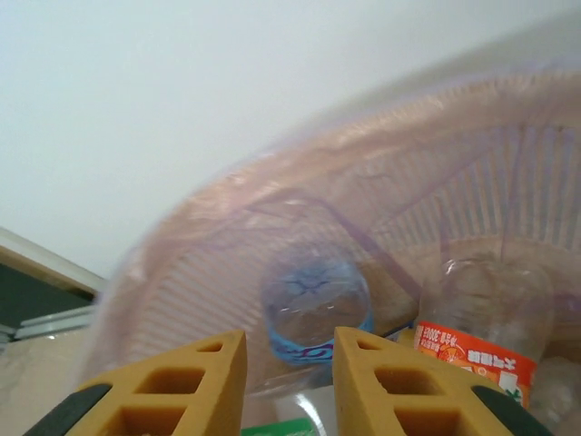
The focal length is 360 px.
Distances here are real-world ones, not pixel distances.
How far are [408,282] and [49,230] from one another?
614 mm

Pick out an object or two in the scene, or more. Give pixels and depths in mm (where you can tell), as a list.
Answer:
- clear blue-banded bottle (316, 313)
- orange-labelled bottle (472, 355): 166 mm

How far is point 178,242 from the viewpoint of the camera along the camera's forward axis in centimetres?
19.0

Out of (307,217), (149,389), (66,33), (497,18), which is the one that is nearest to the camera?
(149,389)

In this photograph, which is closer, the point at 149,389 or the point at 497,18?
the point at 149,389

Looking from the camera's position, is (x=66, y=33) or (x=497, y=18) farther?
(x=66, y=33)

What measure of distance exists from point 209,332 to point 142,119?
0.28m

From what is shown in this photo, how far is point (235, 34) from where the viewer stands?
0.32 metres

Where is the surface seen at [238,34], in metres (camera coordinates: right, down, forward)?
(-0.044, -0.160, 0.315)

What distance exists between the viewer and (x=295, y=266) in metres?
0.22

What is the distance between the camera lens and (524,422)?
0.05 m

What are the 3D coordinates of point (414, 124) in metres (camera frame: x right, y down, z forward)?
(0.053, -0.038, 0.150)

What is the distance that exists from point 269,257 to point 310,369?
2.92 inches

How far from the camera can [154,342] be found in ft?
0.62

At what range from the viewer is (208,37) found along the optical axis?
12.51 inches

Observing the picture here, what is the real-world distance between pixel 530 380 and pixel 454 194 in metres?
0.09

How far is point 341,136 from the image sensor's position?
162 mm

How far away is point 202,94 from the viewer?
1.206 feet
